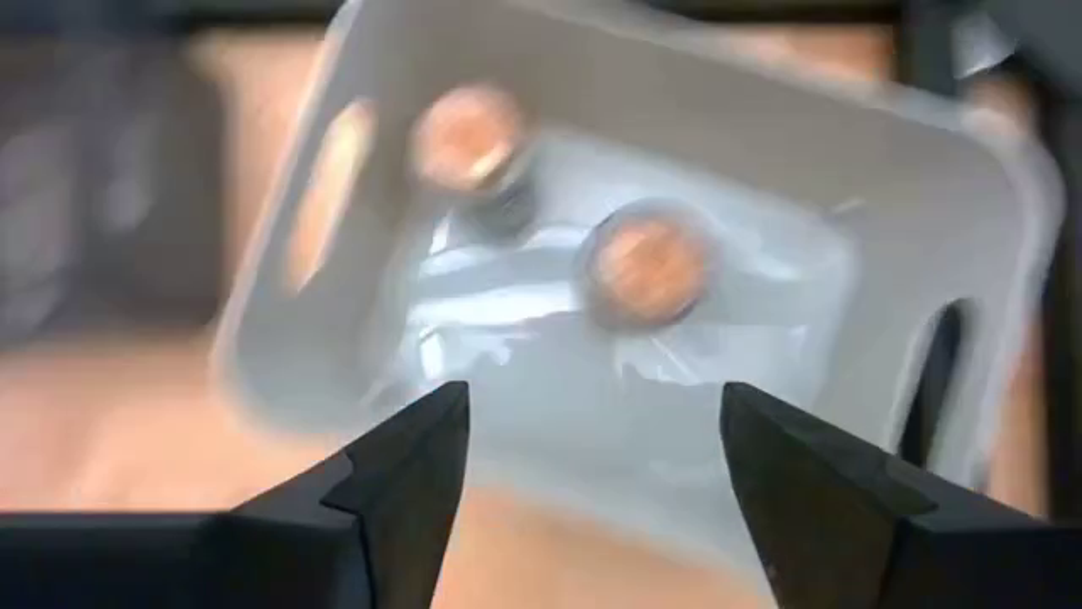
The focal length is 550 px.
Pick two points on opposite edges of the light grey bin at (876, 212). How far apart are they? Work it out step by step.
Actual size ~ 20.7 cm
Edge pixels: (286, 165), (1005, 387)
Size in pixels = sqrt((1005 - 286)**2 + (387 - 165)**2) = 752 px
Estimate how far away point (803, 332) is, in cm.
21.0
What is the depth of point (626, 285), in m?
0.20
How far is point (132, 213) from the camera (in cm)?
23.4
